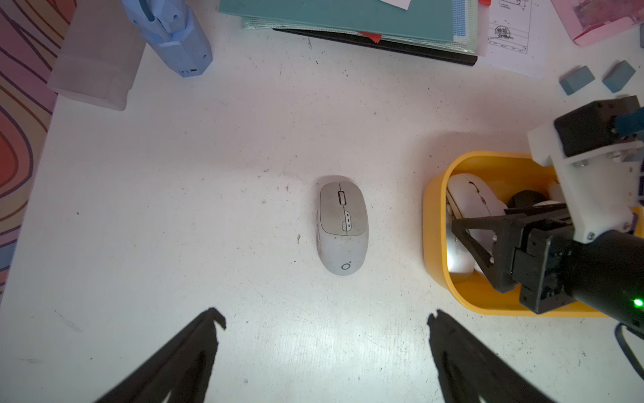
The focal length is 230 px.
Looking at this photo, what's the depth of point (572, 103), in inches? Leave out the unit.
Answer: 13.4
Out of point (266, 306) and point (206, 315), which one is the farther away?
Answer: point (266, 306)
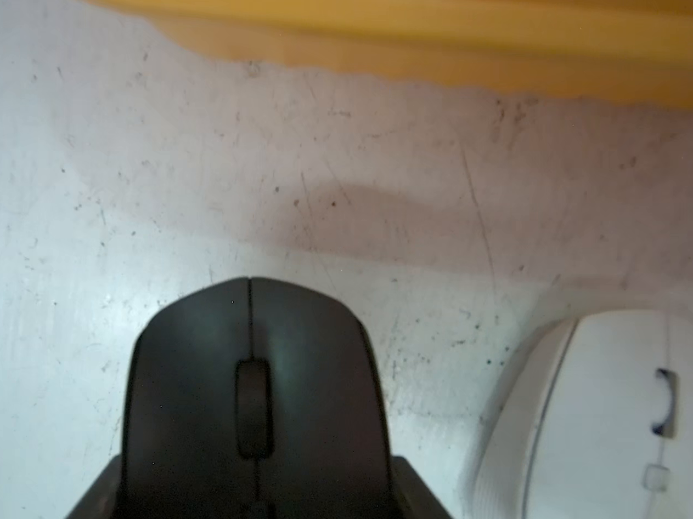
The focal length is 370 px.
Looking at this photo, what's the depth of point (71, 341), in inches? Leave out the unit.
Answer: 5.1
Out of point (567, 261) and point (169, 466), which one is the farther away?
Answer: point (567, 261)
